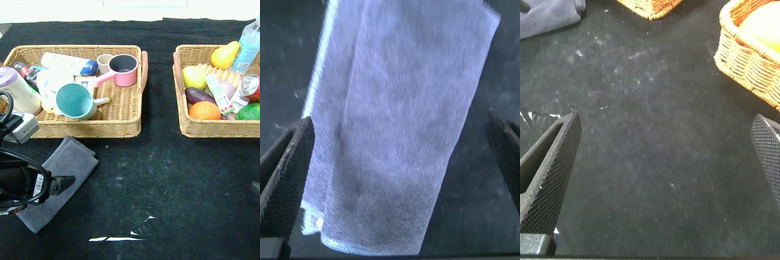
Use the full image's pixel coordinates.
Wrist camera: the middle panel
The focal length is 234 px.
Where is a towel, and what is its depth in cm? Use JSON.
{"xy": [402, 86], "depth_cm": 14.3}
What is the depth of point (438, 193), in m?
0.166
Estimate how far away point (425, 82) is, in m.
0.143
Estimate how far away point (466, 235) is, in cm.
18.5
